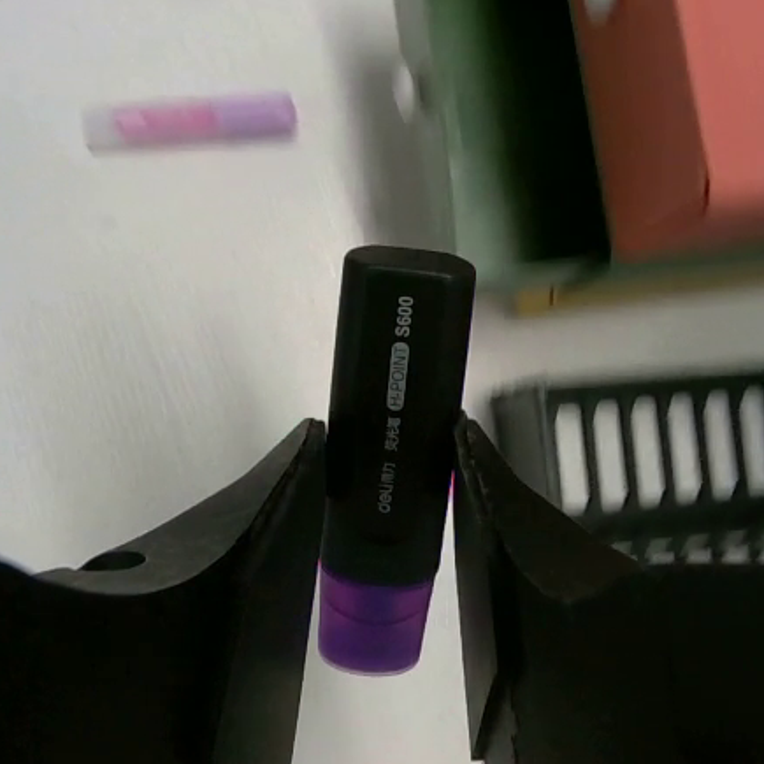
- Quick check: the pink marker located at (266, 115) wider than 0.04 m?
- No.
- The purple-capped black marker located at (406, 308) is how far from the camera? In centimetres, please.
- The depth is 12.6 cm.
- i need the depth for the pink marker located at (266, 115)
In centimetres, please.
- Its depth is about 39.4 cm.
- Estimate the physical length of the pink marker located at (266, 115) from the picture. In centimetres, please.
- Approximately 12.1 cm.
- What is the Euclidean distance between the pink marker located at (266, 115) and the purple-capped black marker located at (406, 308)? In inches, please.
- Roughly 12.2 in.
